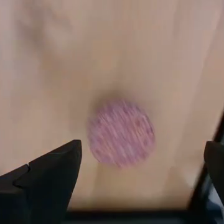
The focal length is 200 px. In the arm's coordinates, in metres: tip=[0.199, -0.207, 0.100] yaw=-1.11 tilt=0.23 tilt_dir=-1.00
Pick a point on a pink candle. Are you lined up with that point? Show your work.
Pink candle: at (121, 133)
Going straight down, the gripper lands at: (116, 108)
Error right in the picture ≈ 0.004 m
Error up in the picture ≈ -0.022 m
Picture right, in the arm's axes = (cos(yaw), sin(yaw)) = (cos(-1.11), sin(-1.11)) = (0.445, -0.896)
Picture up, in the arm's axes = (-sin(yaw), cos(yaw)) = (0.896, 0.445)
Move = error right × picture right + error up × picture up = 0.004 × (0.445, -0.896) + (-0.022) × (0.896, 0.445) = (-0.018, -0.013) m
Target = tip + move = (0.199, -0.207) + (-0.018, -0.013) = (0.181, -0.220) m
Distance to move = √((-0.018)² + (-0.013)²) = 0.022 m
Lined up (within 0.02 m)? 0.022 ≥ 0.02, so no
